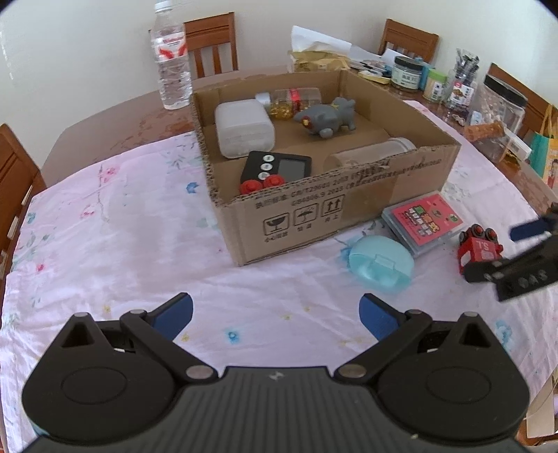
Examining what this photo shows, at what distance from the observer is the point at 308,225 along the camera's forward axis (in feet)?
0.687

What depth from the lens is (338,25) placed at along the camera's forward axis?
1067mm

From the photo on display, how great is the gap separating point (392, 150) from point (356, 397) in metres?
0.226

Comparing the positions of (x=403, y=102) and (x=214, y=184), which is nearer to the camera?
(x=214, y=184)

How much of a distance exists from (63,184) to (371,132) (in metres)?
0.470

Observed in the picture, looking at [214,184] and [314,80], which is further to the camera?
[314,80]

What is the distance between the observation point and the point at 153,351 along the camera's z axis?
2.61 inches

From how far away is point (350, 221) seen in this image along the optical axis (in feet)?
0.751

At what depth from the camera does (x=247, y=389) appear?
0.053m

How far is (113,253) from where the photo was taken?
0.225 metres

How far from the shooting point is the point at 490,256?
0.605ft

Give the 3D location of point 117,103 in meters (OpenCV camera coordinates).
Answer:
(-0.754, -0.623, 0.953)

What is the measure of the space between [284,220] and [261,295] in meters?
0.063

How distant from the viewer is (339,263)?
0.220 metres

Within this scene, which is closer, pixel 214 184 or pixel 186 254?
pixel 214 184

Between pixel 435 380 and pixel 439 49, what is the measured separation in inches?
58.41

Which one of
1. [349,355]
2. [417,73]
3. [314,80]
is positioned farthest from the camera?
[417,73]

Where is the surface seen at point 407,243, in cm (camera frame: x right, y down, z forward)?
(11.6, 0.8, 20.7)

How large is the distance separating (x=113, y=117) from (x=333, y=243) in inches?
20.97

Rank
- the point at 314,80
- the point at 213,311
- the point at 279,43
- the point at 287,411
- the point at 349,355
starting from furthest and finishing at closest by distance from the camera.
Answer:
the point at 279,43 > the point at 314,80 > the point at 213,311 > the point at 349,355 > the point at 287,411

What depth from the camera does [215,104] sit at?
329 millimetres

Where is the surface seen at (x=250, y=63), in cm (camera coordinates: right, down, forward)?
(-12.8, -86.1, 110.6)

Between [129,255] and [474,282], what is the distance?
325 millimetres
